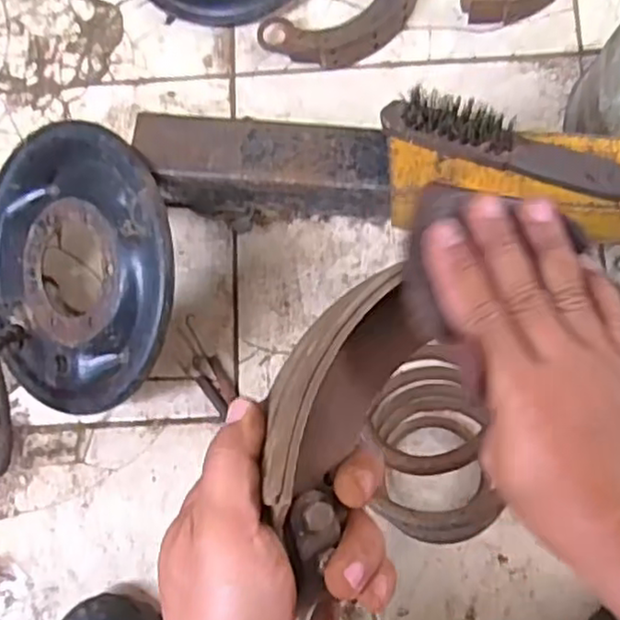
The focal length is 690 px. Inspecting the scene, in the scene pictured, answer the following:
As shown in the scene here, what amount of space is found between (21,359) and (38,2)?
44.7cm

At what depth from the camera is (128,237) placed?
657mm

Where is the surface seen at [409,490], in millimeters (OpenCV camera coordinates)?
(103, 186, 681)

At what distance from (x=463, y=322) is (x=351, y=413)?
2.35 inches

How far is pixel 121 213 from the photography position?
26.12 inches

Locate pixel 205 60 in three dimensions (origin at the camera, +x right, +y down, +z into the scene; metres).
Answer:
(-0.118, -0.287, 0.853)

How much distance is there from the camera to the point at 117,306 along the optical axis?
67.1 centimetres

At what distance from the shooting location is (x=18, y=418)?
0.765 metres

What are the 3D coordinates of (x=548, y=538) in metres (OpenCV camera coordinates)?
(0.099, 0.095, 0.269)

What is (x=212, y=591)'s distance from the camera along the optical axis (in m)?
0.238

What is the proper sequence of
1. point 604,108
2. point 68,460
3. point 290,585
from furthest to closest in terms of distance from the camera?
point 68,460 → point 604,108 → point 290,585

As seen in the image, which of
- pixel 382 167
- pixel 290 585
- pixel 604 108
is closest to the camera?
pixel 290 585

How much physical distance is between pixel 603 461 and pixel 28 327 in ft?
2.025

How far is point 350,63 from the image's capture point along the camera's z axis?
2.697 ft

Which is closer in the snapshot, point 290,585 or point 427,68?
point 290,585

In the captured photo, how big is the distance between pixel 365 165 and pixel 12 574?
543 mm

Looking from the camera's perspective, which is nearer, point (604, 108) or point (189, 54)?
point (604, 108)

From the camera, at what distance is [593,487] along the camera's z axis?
0.861 feet

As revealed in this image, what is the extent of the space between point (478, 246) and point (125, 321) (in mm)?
457

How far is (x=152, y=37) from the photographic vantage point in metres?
0.867

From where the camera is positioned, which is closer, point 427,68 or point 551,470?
point 551,470

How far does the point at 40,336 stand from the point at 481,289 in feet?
1.840

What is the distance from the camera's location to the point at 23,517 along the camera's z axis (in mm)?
731
